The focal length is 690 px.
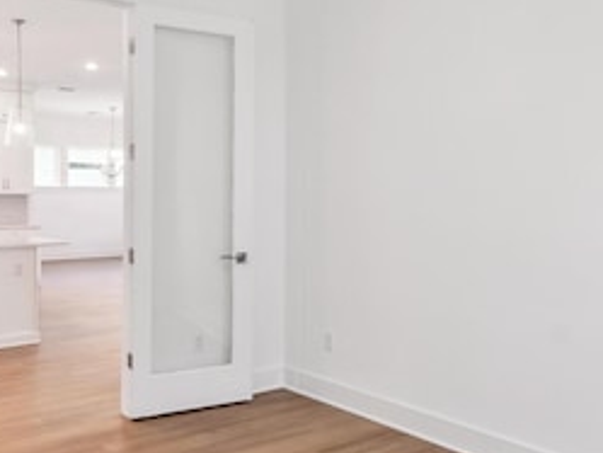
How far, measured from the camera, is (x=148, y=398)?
13.6 feet

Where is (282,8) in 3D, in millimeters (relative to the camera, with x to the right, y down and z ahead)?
(-140, -1551, 4808)

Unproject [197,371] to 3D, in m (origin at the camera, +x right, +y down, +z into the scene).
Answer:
(-0.66, 0.91, 4.35)

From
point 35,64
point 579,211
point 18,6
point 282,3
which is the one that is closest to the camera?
point 579,211

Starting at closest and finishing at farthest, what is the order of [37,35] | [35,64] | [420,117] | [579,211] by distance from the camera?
1. [579,211]
2. [420,117]
3. [37,35]
4. [35,64]

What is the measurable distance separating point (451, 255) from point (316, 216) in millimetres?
1154

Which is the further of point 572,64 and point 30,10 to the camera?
point 30,10

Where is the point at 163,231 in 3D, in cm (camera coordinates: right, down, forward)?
(-88, 3, 433)

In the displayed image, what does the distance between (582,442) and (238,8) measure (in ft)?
10.9

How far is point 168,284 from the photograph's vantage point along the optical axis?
14.4 ft

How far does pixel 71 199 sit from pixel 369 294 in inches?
387

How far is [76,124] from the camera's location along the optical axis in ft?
42.2

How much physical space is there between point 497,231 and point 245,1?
237 centimetres

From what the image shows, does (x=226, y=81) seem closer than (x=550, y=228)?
No

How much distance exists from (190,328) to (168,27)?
191 centimetres

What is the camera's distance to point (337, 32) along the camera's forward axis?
4.40 metres

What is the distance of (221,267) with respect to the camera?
4.56m

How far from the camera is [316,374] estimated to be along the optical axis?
464cm

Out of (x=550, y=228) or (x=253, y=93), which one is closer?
(x=550, y=228)

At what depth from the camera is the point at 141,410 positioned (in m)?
4.13

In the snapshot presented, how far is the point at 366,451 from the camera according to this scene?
3.68m

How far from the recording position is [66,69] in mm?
8845

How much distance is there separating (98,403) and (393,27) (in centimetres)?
299
